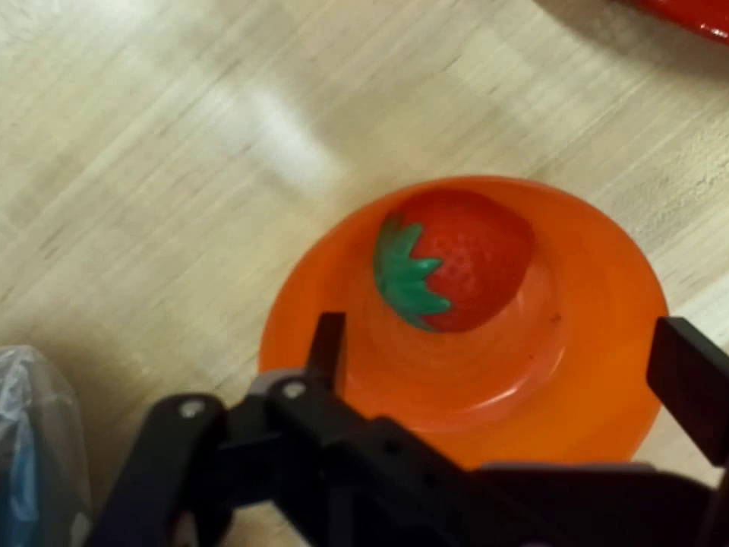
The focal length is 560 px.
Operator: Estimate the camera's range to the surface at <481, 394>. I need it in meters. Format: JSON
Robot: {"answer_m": 0.205}
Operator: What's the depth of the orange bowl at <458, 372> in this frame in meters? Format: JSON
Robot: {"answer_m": 0.204}
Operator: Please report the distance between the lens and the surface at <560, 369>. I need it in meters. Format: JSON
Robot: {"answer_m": 0.198}
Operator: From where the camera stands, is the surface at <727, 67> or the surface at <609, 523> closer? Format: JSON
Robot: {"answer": "surface at <609, 523>"}
